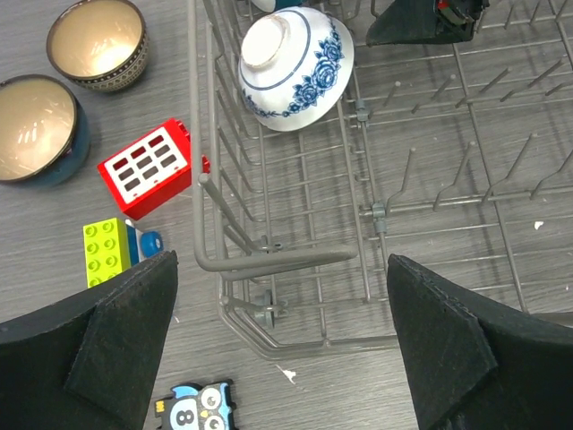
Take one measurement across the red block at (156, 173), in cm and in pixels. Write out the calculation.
Physical size ≈ 6.9 cm
Edge pixels: (136, 142), (171, 197)
Size in pixels = √((171 − 136)² + (197 − 142)²) = 65 px
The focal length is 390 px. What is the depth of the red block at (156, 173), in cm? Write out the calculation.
Distance from the camera = focal length × physical size / size in pixels = 390 × 6.9 / 65 = 41.4 cm
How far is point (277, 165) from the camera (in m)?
0.42
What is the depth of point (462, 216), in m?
0.38
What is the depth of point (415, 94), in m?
0.42
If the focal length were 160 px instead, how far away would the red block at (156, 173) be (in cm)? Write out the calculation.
Distance from the camera = focal length × physical size / size in pixels = 160 × 6.9 / 65 = 17.0 cm
